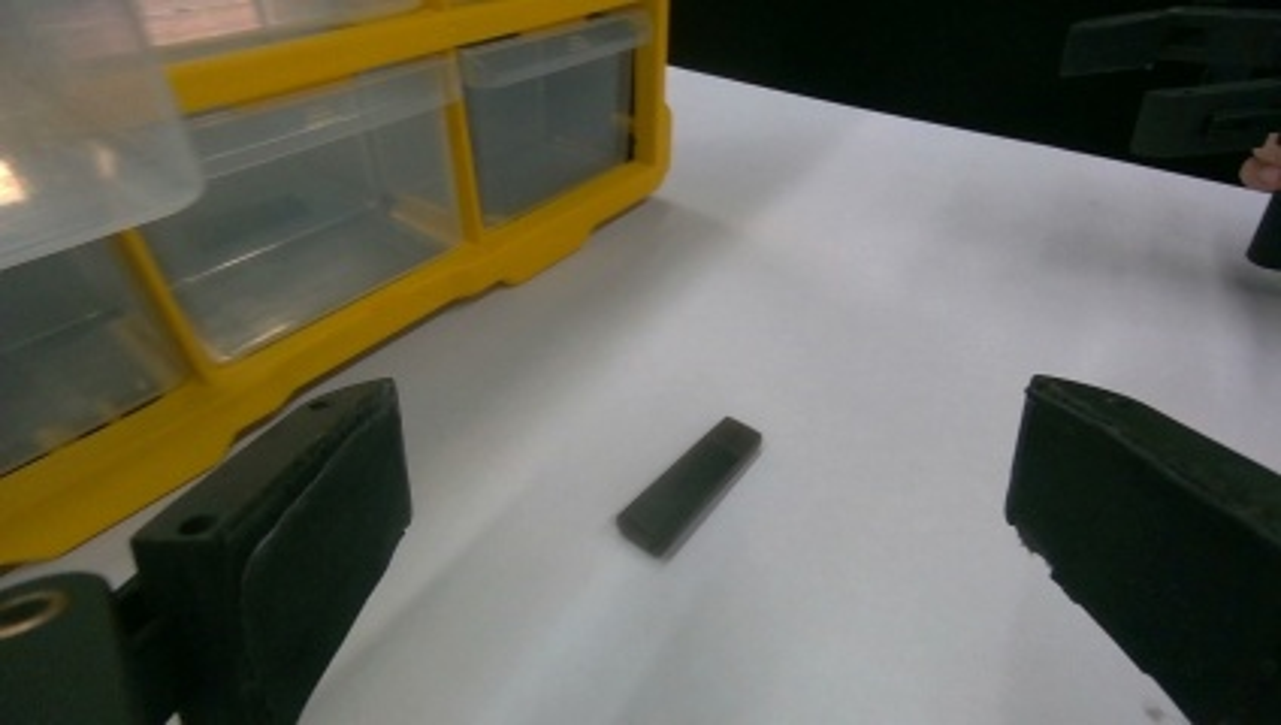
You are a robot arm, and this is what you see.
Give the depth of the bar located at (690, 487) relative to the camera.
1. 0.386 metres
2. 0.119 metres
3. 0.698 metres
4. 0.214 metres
4
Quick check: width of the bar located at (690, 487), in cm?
1.9 centimetres
